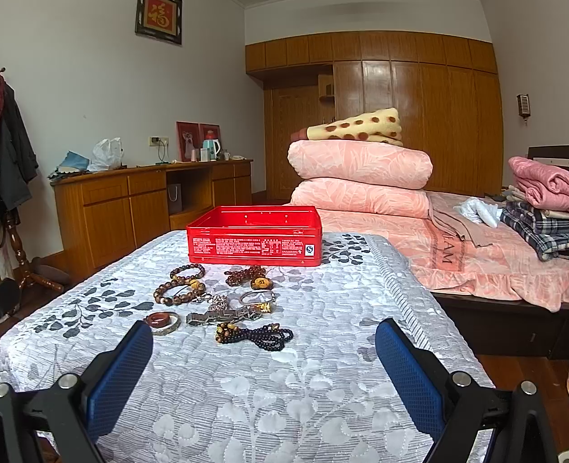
Input: Tell me: the surface at (326,318) or the surface at (375,39), which is nearer the camera? Tell me briefly.
Output: The surface at (326,318), I think.
Input: Please estimate how far the surface at (108,162) lies from the surface at (406,163). In metres, please. Roughly is fine. Tell me briefly.
Output: approx 1.8m
Input: Where along the depth axis is the surface at (471,78), counting from the camera? In metres, please. Roughly is fine. Tell me briefly.
Output: Maybe 2.6m.
Input: How far is the surface at (143,43) from where the picture was taken? In metres, please. Roughly is fine. Tell me briefly.
Output: It's about 2.0m away.
